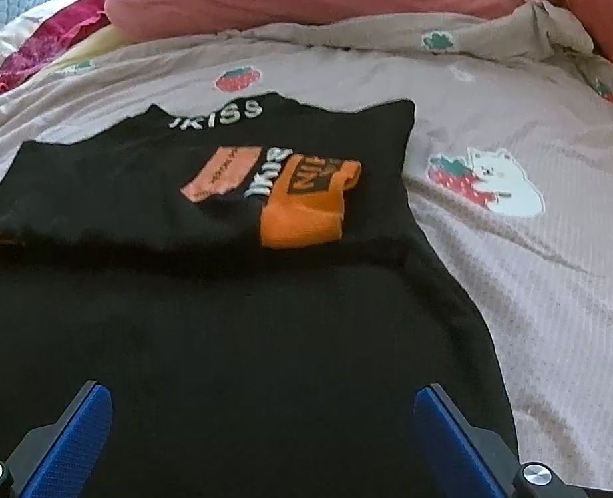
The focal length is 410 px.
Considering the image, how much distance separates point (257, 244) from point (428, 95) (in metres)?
0.281

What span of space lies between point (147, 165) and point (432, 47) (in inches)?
14.99

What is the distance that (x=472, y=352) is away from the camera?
179 mm

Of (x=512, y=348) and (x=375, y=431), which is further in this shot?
(x=512, y=348)

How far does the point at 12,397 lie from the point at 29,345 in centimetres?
3.6

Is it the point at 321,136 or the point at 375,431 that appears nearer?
the point at 375,431

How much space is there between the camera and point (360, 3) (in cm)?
48.4

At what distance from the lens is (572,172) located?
0.294 metres

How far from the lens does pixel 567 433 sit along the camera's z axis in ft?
0.481

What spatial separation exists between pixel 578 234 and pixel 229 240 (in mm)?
240

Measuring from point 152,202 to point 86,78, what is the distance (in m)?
0.368

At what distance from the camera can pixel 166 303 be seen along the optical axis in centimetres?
21.9

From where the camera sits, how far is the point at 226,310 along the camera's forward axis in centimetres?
21.4

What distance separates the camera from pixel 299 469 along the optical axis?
148mm

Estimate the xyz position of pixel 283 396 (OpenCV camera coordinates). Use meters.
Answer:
(-0.009, 0.065, 0.174)

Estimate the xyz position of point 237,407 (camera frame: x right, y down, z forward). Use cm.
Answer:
(-3.0, 7.1, 17.1)

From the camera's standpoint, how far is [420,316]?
204 mm

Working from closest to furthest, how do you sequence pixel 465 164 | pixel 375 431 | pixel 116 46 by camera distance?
1. pixel 375 431
2. pixel 465 164
3. pixel 116 46

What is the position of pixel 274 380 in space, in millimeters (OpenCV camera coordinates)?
(-14, 60, 180)

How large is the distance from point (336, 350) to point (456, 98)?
0.325 metres

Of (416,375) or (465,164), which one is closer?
(416,375)

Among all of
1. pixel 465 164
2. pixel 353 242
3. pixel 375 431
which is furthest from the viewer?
pixel 465 164

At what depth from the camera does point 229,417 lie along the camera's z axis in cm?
16.7
